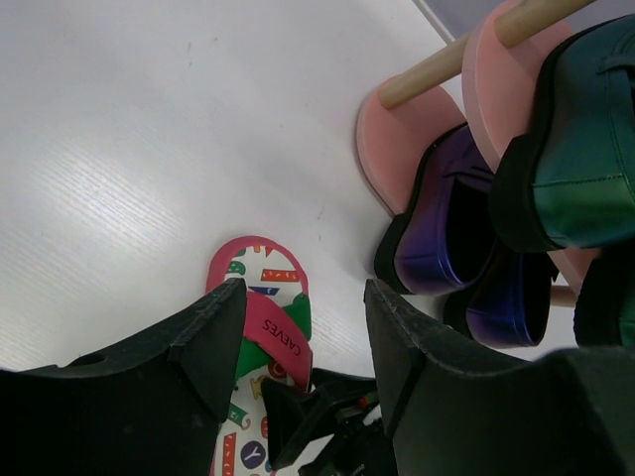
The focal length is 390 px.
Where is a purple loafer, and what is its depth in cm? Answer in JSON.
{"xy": [435, 248], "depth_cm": 38.5}
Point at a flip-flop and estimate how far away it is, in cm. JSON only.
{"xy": [274, 349], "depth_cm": 32.8}
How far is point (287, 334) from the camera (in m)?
0.34
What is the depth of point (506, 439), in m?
0.05
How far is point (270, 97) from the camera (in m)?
0.43
